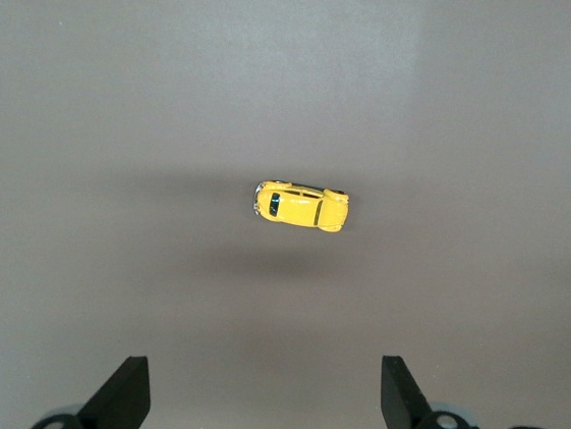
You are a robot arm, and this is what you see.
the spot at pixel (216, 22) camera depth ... 16.4 in
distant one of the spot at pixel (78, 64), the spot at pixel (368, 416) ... The spot at pixel (368, 416)
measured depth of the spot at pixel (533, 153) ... 18.1 in
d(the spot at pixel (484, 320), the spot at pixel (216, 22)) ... 19.4 in
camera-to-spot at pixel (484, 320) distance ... 20.3 in
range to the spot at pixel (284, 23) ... 16.5 in
